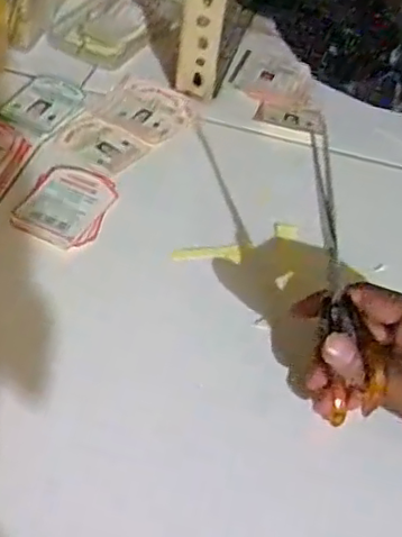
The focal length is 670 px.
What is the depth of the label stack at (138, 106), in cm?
60.0
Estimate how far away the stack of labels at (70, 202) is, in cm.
51.1
